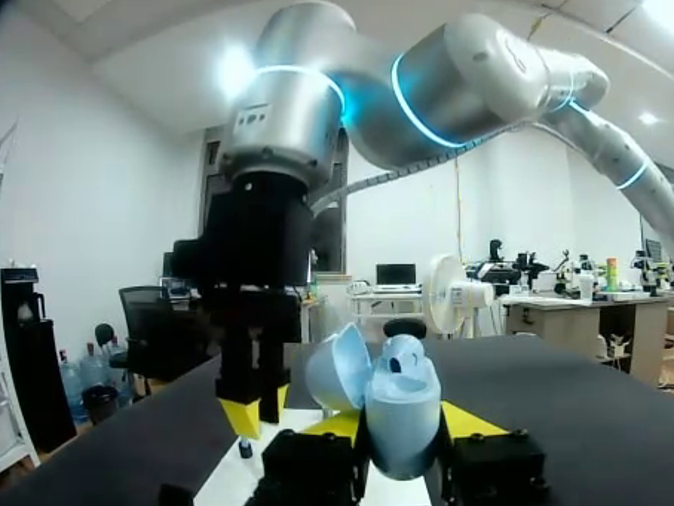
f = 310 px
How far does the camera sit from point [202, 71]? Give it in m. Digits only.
2.12

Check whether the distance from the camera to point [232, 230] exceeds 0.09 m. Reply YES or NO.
YES

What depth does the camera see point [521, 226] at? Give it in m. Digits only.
2.49

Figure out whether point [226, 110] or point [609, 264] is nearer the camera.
point [609, 264]

